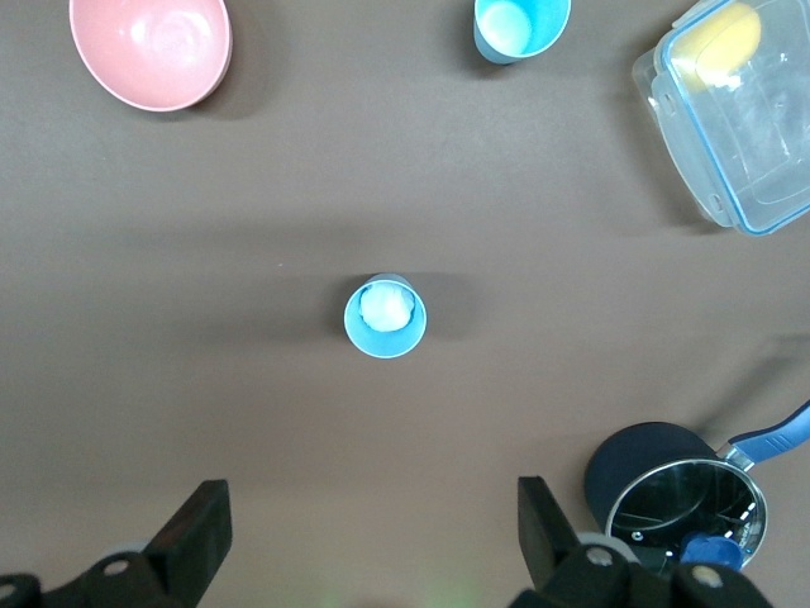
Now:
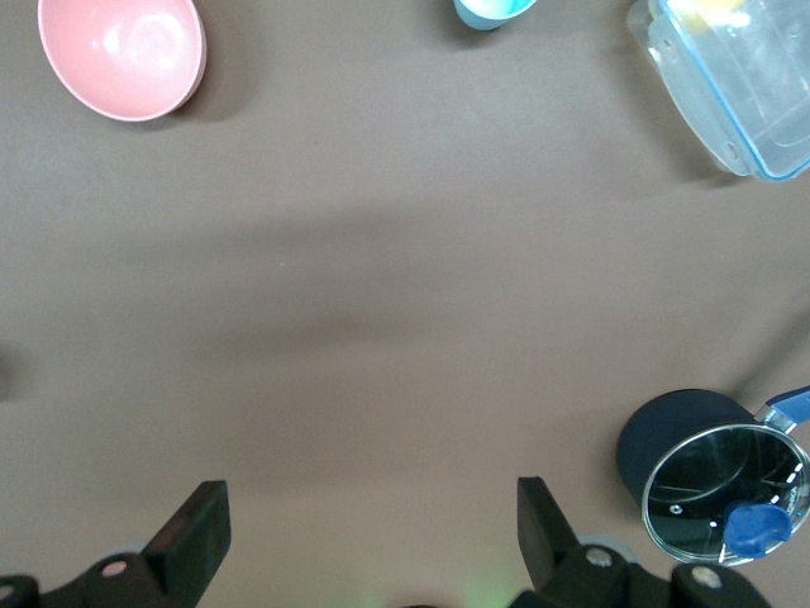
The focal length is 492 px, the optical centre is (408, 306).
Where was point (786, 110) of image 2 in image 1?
[768, 171]
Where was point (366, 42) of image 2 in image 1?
[386, 61]
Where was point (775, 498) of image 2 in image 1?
[729, 533]
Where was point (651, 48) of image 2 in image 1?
[651, 99]
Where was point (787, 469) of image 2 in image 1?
[742, 506]
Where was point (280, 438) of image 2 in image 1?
[259, 436]
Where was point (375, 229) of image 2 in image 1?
[375, 240]
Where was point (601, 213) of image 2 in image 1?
[592, 247]
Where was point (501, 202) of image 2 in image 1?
[499, 226]
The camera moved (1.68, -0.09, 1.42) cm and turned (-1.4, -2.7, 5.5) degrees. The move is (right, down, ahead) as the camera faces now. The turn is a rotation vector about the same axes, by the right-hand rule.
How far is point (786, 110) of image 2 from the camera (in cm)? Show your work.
Same point in image 1: (768, 171)
Lens distortion: small
With the camera's turn undone = (768, 171) rotated by (1.4, 2.7, -5.5) degrees = (792, 116)
Shift in x = 792 - 786 = 6 px, too small to triangulate
Depth ≈ 41.6 cm
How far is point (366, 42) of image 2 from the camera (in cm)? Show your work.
Same point in image 1: (386, 61)
Lens distortion: small
With the camera's turn undone = (386, 61) rotated by (1.4, 2.7, -5.5) degrees = (385, 49)
Shift in x = 385 - 366 = 19 px
Pixels from centre = 385 - 408 = -23 px
Depth = (focal length * move right - pixels from centre * move ahead) / shift = (492 * 1.68 - (-23) * 1.42) / 19 = (826.56 - (-32.66)) / 19 = 859.22 / 19 = 45.2 cm
